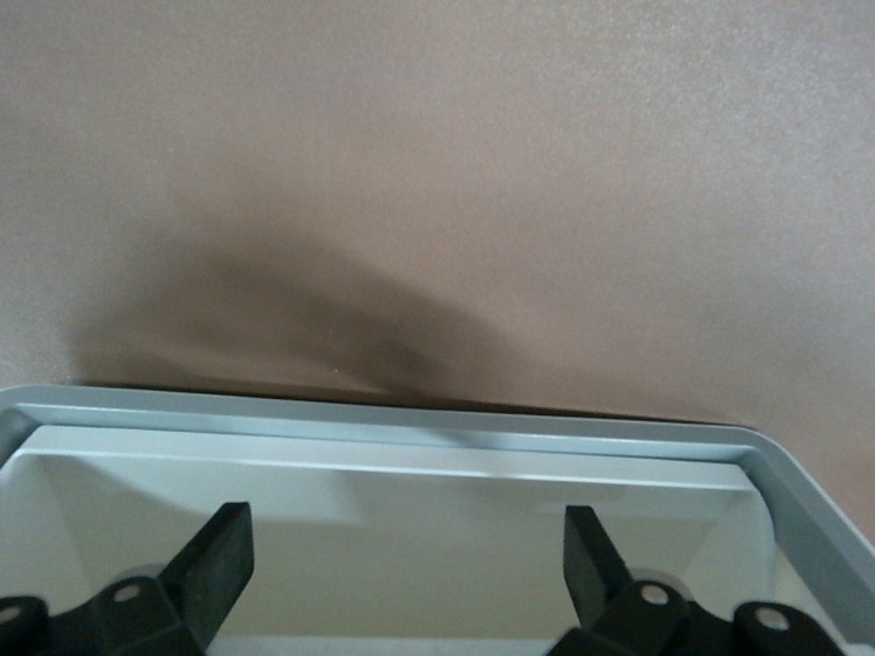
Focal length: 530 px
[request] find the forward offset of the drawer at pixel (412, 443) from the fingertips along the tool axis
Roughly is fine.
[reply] 2 cm
